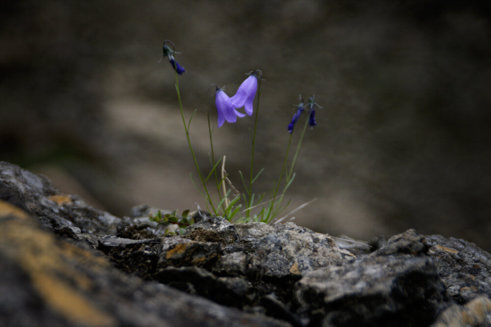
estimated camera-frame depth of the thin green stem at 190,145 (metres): 0.173
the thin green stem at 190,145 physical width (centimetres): 0.1
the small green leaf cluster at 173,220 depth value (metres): 0.181
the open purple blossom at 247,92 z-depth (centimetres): 16.8
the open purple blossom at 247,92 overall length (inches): 0.8
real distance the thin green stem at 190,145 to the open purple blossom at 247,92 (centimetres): 3.8
